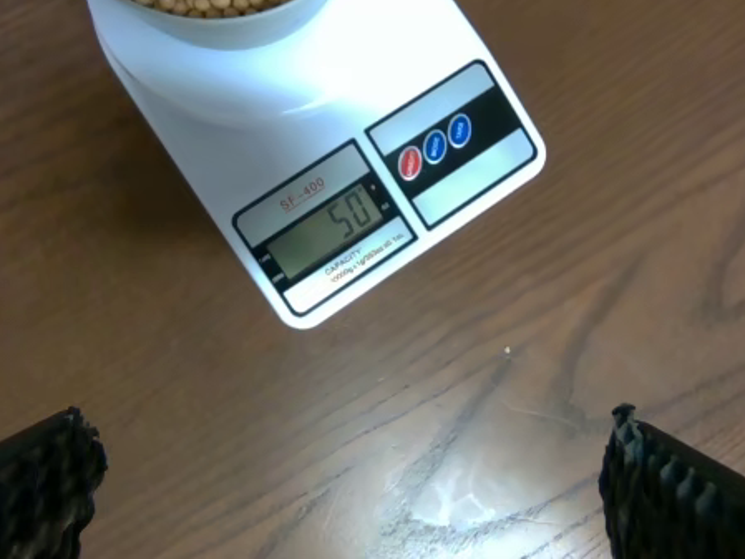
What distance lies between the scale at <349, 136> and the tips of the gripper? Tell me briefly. Estimated at 17.7cm.
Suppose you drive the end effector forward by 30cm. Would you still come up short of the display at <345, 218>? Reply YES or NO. NO
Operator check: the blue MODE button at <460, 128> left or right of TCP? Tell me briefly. Right, judging by the image.
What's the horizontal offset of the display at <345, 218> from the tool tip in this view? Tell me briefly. About 0.4cm to the left.
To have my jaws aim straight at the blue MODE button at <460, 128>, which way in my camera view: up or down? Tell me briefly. Move up in the image.
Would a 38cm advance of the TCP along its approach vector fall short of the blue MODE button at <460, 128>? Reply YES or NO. NO
